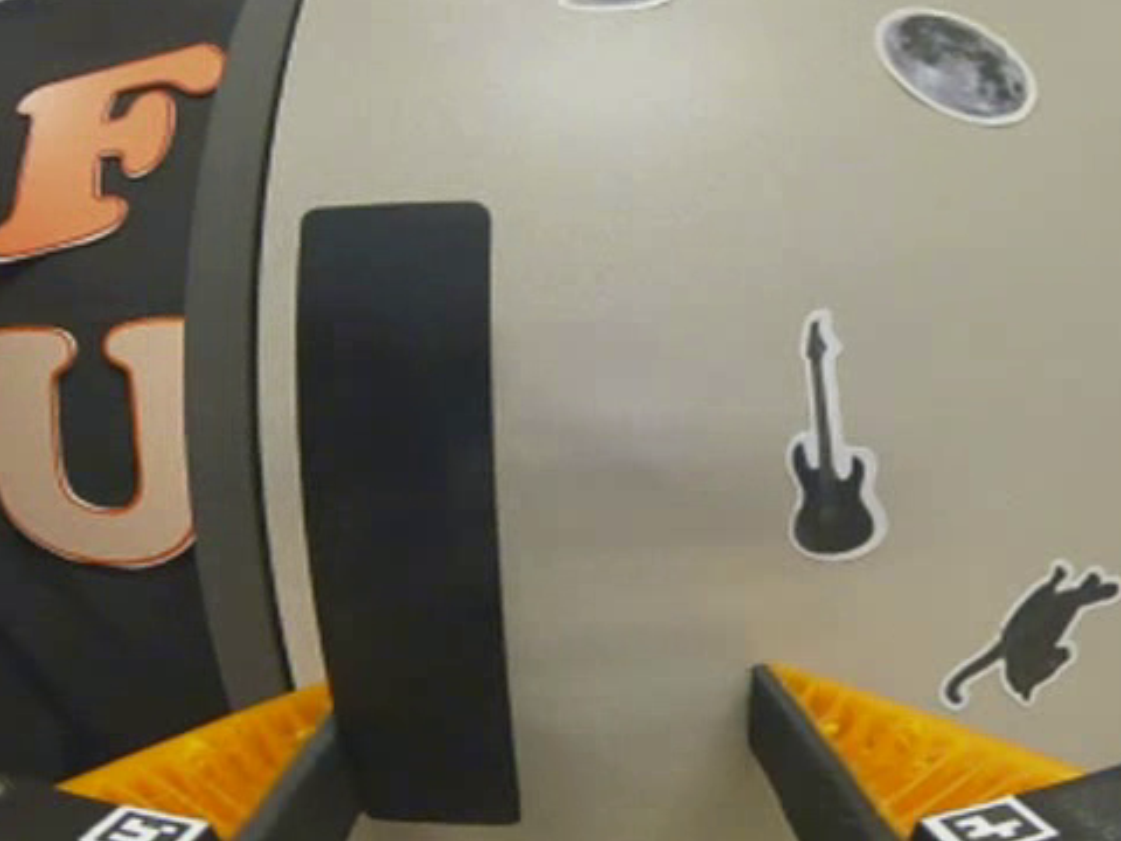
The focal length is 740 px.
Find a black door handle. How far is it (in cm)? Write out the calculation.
Location: (395, 508)
Endpoints: (305, 522), (497, 512)
Apparent size = sqrt((497 - 305)^2 + (522 - 512)^2) = 192 px
Real size: about 3.3 cm
Distance = focal length * real size / apparent size = 740 * 3.3 / 192 = 12.7 cm
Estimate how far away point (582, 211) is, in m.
0.161
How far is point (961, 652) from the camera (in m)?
0.157
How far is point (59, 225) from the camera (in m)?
0.638
